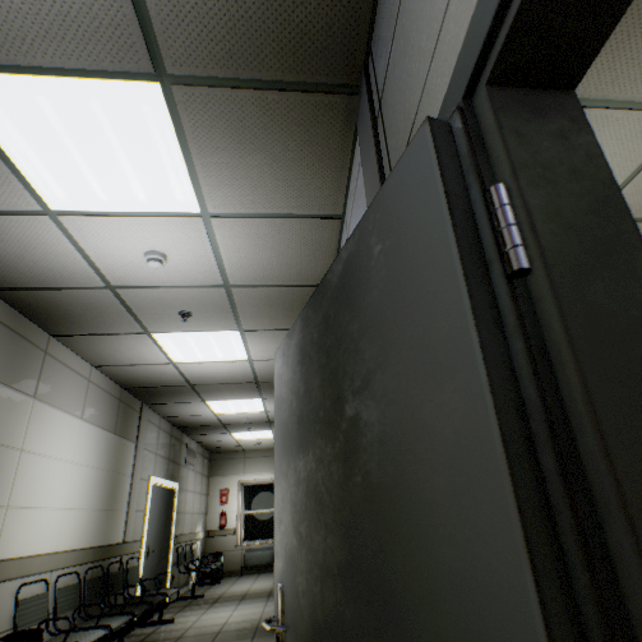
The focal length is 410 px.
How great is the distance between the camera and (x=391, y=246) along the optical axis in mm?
957

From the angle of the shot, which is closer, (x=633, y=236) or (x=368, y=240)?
(x=633, y=236)

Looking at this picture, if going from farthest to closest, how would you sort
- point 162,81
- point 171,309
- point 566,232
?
point 171,309 → point 162,81 → point 566,232

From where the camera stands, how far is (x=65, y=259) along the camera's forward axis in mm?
3402

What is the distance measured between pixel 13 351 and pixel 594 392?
480 centimetres

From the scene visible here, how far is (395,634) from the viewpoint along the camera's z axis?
2.58 feet

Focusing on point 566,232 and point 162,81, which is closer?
point 566,232

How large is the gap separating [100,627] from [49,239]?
3.83 metres

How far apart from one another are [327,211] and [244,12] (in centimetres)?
134

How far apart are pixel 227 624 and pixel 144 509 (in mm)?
2384

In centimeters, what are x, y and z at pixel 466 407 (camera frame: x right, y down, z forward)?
(24, 14, 65)

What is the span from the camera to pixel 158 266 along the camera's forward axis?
338 cm

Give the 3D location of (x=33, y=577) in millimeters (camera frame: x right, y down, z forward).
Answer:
(-2803, 2532, 4280)

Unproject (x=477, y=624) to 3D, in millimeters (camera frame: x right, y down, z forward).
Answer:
(232, 444, 578)

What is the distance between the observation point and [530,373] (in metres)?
0.60

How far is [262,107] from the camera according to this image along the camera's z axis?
7.26ft

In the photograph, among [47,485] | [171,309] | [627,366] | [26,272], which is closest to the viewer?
[627,366]

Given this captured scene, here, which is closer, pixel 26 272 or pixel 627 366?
pixel 627 366

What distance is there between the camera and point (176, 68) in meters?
2.02

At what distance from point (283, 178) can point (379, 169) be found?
109 centimetres

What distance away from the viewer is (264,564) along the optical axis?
1143cm

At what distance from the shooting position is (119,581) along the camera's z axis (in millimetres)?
5967

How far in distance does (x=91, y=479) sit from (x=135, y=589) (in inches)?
103
